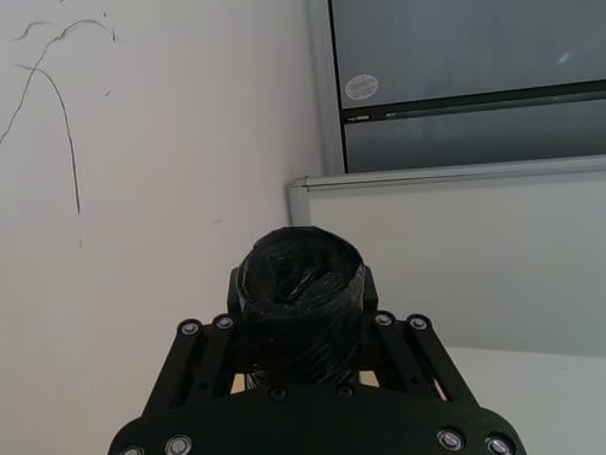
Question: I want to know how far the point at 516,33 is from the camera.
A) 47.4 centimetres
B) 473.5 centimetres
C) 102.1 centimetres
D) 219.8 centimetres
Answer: C)

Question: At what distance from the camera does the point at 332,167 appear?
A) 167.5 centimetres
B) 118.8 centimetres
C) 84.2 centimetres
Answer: B)

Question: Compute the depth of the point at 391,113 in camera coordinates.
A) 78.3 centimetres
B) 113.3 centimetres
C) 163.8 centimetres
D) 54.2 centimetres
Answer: B)

